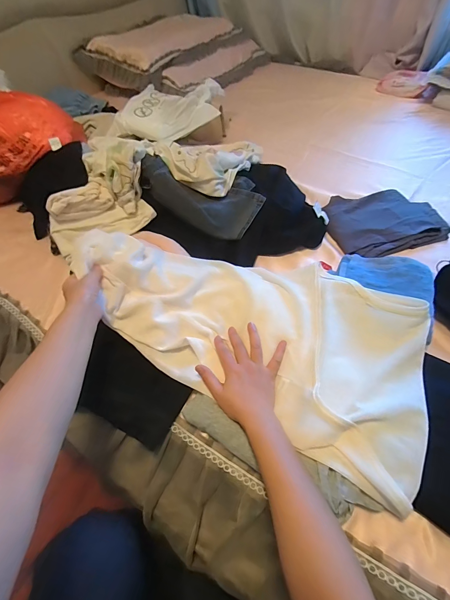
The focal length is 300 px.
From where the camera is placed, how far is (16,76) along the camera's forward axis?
3.752ft

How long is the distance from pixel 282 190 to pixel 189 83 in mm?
829

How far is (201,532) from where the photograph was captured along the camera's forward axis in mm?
485

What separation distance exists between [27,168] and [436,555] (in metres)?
1.110

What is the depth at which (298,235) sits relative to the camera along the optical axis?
2.325ft

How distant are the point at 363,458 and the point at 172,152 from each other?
28.13 inches

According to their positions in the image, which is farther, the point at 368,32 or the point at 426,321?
the point at 368,32

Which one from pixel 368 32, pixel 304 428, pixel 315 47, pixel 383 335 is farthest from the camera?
pixel 315 47

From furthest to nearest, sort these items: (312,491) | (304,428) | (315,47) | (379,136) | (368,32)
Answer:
1. (315,47)
2. (368,32)
3. (379,136)
4. (304,428)
5. (312,491)

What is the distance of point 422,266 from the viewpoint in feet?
1.948

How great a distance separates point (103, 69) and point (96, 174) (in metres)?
0.899

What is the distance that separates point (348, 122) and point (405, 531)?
1.275 m

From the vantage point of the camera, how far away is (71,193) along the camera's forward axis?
677mm

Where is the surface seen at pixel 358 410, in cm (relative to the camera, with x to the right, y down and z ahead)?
(18.9, 15.5, 42.4)

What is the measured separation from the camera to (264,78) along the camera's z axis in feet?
4.738

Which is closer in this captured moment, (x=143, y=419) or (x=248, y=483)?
(x=248, y=483)

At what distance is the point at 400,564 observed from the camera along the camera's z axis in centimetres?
37.8

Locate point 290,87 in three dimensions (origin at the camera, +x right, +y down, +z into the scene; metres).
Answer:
(0.304, -0.985, 1.393)

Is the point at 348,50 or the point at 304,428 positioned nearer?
the point at 304,428

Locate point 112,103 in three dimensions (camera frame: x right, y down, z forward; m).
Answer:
(-0.491, -0.861, 1.317)

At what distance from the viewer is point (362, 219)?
2.401 feet

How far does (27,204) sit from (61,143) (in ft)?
0.637

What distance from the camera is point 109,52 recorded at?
125.5 cm
